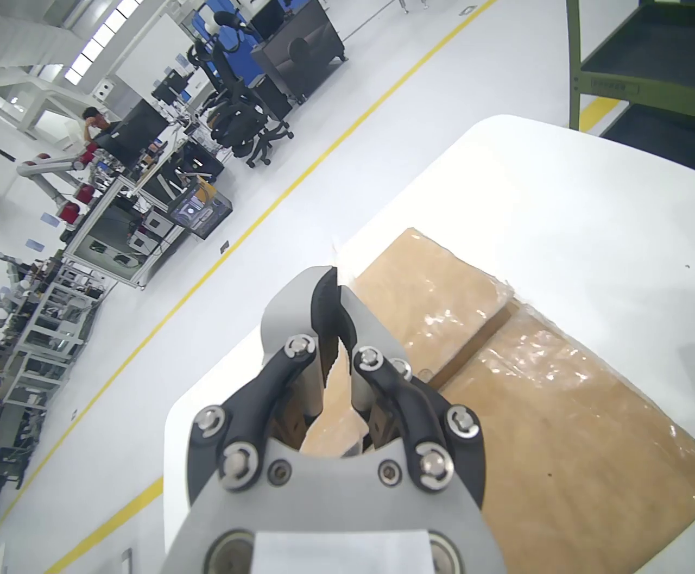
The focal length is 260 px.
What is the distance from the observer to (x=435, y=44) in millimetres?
1892

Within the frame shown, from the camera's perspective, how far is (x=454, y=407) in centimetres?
7.6

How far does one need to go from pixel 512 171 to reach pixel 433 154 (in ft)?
3.82

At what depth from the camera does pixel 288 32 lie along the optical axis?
93.01 inches

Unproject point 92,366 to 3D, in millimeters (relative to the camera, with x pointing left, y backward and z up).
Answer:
(3052, -3008, -955)

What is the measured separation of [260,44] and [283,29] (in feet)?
1.18

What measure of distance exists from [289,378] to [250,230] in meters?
2.28

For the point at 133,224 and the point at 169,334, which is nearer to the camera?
the point at 169,334

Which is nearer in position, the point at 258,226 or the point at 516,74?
the point at 516,74

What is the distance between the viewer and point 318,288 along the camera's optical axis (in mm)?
112

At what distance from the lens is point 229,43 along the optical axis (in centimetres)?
254.8

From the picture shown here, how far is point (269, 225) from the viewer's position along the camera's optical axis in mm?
2037

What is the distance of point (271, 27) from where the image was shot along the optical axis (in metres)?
2.46

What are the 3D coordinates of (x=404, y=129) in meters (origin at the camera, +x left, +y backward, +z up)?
(-0.417, -1.623, 1.019)

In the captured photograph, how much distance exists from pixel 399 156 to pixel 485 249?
1391 mm

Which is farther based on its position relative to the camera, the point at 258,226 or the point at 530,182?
the point at 258,226

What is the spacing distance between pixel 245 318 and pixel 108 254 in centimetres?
235.3

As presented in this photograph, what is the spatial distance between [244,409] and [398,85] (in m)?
2.47

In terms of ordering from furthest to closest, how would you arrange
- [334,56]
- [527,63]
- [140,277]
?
[140,277], [334,56], [527,63]

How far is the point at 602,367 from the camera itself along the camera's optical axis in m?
0.13

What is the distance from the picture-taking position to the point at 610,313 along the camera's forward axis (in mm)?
255

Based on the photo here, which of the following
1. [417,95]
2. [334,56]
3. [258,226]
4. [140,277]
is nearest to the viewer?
[417,95]

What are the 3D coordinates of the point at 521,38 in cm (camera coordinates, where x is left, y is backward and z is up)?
(-110.1, -140.5, 151.5)
